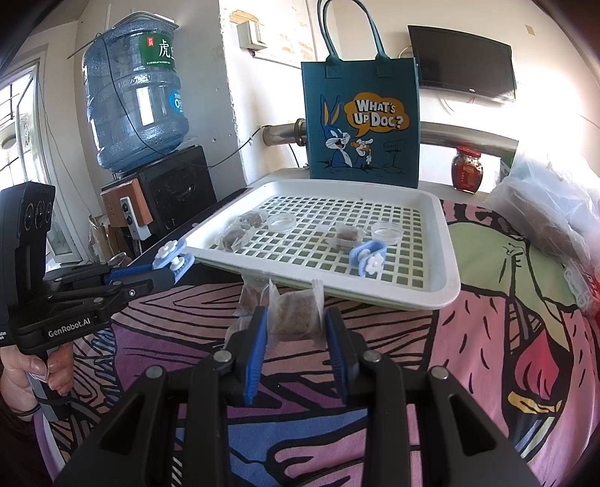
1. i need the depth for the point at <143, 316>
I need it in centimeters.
21.2 cm
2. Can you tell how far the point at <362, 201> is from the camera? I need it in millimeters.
362 mm
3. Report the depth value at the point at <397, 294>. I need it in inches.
6.2 in
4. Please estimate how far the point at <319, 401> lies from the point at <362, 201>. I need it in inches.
12.2 in
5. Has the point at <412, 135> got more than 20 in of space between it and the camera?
No
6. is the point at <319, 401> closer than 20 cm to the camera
Yes
